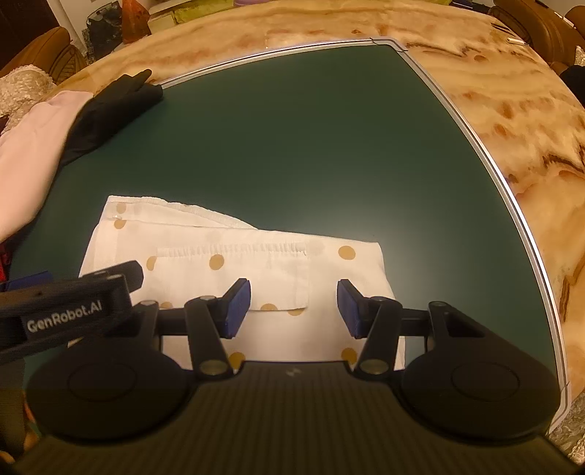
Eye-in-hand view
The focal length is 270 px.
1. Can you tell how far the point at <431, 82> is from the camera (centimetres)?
29.4 cm.
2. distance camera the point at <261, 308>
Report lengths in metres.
0.184 m.
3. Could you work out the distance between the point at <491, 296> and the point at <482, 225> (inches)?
2.7 in.
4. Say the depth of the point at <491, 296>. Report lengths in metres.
0.195 m.
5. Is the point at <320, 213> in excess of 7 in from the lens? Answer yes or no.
Yes.
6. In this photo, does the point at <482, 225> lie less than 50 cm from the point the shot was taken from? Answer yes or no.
Yes.
